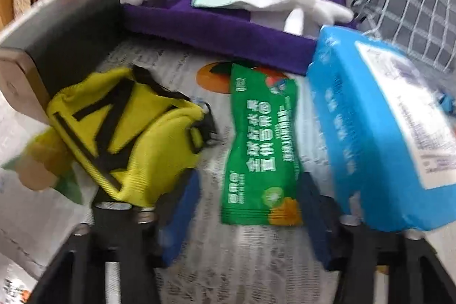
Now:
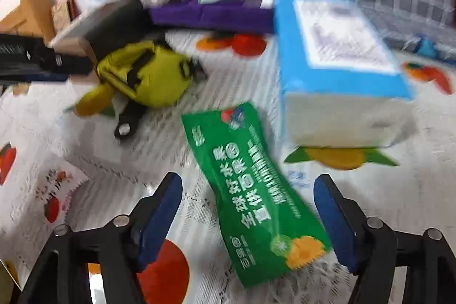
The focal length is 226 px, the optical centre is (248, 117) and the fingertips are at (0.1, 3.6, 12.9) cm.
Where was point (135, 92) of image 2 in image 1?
[115, 188]
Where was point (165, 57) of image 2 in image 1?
[167, 124]
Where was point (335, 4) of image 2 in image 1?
[395, 58]
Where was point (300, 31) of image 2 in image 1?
[386, 102]
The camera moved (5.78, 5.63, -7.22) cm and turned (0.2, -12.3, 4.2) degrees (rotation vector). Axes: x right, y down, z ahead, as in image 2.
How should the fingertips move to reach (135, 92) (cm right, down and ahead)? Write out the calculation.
Match in image 1: (115, 188)
Lens distortion: too large to triangulate
Depth ~ 17.5 cm
Right of the camera ~ -9.6 cm
Down from the camera ~ -2.1 cm
From the fingertips = (right, down, depth) - fingertips = (-9.6, -2.1, 17.5) - (0.1, 3.6, 12.9) = (-9.7, -5.7, 4.6) cm
Between the fingers? no
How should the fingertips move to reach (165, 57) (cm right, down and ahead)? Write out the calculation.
Match in image 1: (167, 124)
Lens distortion: too large to triangulate
Depth ~ 19.1 cm
Right of the camera ~ -7.6 cm
Down from the camera ~ -5.5 cm
From the fingertips = (right, down, depth) - fingertips = (-7.6, -5.5, 19.1) - (0.1, 3.6, 12.9) = (-7.7, -9.1, 6.2) cm
Between the fingers? no
